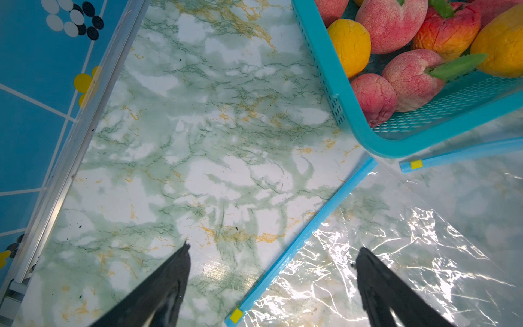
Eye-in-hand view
The lateral shift required before the jaws line up with the teal basket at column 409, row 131 is 5 inches to the right.
Along where the gripper points, the separation between its tips and the large pink peach at column 416, row 86 is 6 inches.
Counting only the direction the gripper points, the teal basket is ahead of the jaw tips by 4 inches.
The large pink peach at column 416, row 86 is positioned to the gripper's right.
In this camera frame, the fingers aim at the teal basket once they move up.
